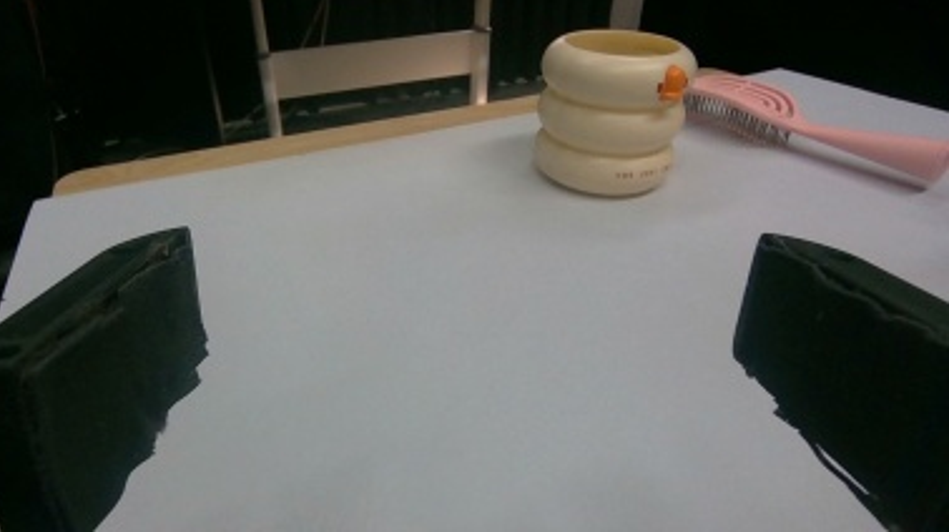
Of the cup and the hairbrush located at (754, 109), the lower depth value goes to the cup.
The span of the cup from edge to edge is 9.6 centimetres.
Measured point to point, the cup located at (618, 74) and the hairbrush located at (754, 109) are 20.2 centimetres apart.
